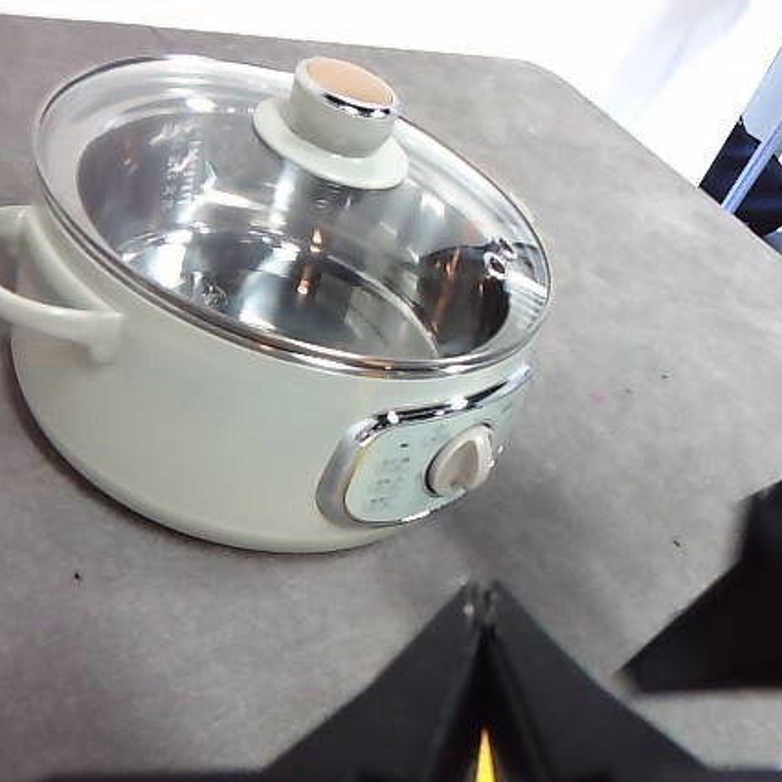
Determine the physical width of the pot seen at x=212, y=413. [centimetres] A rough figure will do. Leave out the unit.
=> 23
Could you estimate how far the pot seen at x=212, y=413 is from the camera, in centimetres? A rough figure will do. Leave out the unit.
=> 33
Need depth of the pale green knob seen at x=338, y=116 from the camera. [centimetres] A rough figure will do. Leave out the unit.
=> 35
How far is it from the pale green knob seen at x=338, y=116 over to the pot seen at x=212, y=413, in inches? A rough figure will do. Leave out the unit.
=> 5
